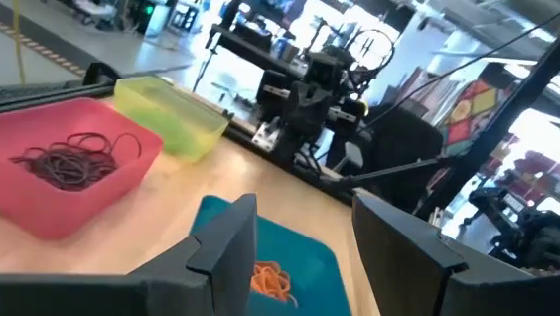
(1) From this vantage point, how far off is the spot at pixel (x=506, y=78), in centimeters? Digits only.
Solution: 388
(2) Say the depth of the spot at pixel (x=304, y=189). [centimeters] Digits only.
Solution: 72
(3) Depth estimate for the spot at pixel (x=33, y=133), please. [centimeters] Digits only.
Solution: 37
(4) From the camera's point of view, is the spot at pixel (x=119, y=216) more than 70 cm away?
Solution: no
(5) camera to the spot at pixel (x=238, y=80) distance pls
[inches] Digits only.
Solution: 170
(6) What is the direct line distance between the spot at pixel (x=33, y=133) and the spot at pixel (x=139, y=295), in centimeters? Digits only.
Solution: 43
